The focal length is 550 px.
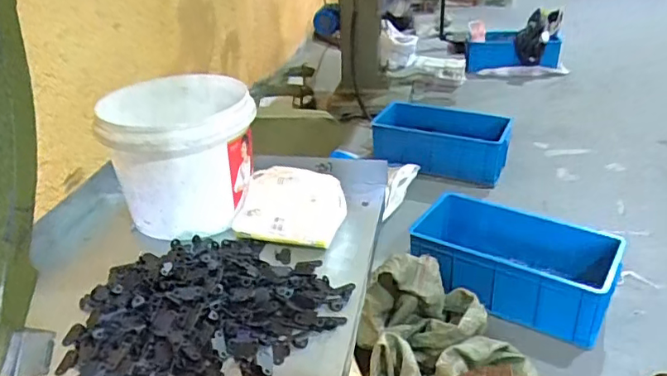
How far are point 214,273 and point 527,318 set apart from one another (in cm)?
129.8

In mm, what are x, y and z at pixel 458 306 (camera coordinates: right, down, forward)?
(356, 339, 1561)

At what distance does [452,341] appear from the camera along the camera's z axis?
56.01 inches

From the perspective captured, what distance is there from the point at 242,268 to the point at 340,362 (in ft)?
0.52

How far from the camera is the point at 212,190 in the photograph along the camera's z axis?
25.93 inches

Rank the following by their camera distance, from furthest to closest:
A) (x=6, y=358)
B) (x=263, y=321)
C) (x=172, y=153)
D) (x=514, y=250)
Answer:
1. (x=514, y=250)
2. (x=172, y=153)
3. (x=263, y=321)
4. (x=6, y=358)

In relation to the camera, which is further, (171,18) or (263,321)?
(171,18)

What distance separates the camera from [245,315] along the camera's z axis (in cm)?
53.4

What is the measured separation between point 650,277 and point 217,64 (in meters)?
2.14

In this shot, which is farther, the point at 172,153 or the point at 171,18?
the point at 171,18

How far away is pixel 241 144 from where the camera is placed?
0.66 metres

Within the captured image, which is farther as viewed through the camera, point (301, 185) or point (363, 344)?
point (363, 344)

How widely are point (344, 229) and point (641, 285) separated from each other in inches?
64.42

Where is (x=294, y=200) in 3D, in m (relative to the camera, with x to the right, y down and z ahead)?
(-0.045, 0.015, 0.633)

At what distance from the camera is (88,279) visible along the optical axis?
24.38 inches

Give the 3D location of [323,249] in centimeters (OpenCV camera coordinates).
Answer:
(-1.1, 7.2, 63.6)

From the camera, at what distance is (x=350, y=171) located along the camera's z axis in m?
0.78

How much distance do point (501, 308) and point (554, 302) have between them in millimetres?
151

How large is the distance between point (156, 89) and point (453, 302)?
110.6 centimetres

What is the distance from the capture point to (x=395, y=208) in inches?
83.85

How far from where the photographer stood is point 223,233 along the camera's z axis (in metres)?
0.67

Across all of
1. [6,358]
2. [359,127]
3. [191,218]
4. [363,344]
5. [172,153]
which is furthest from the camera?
[359,127]

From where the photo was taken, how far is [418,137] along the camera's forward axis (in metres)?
2.54
